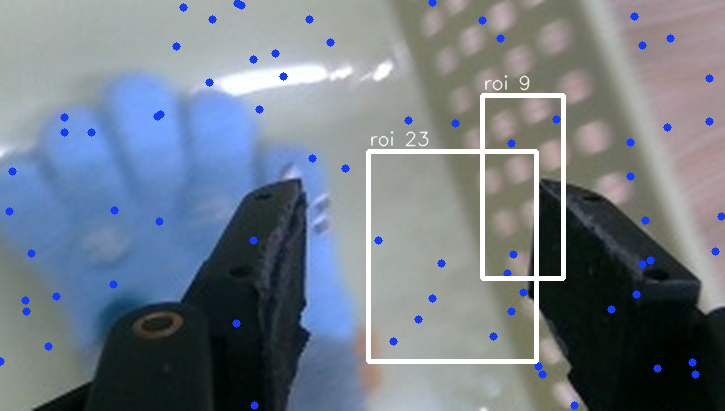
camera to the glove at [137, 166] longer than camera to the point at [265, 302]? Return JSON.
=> {"estimate": true}
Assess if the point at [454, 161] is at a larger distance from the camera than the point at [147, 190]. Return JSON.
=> {"estimate": true}
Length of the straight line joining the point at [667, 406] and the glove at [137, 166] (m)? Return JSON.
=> {"estimate_m": 0.139}
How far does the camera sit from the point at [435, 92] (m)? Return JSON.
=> {"estimate_m": 0.214}
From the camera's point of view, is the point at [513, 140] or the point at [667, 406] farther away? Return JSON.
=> {"estimate": "point at [513, 140]"}
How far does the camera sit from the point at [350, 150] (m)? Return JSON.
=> {"estimate_m": 0.206}
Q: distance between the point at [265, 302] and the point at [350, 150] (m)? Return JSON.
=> {"estimate_m": 0.136}
